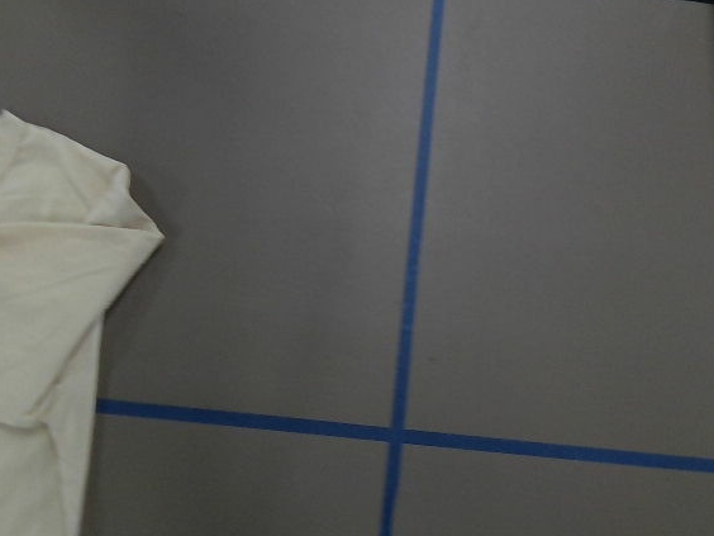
[request] Which is closer to the camera if you compare pixel (205,76) and pixel (371,534)?
a: pixel (371,534)
b: pixel (205,76)
[reply] a
[request] depth from camera for pixel (222,388)
a: 41.5 cm
b: 74.4 cm
c: 12.9 cm
d: 23.2 cm
[reply] a
[request] Estimate depth: pixel (486,157).
a: 47.8 cm
b: 29.9 cm
c: 18.7 cm
[reply] a
[request] How far does pixel (369,356) lie from the point of view of this shot?
a: 88.0 cm
b: 10.3 cm
c: 21.0 cm
d: 43.0 cm
[reply] d
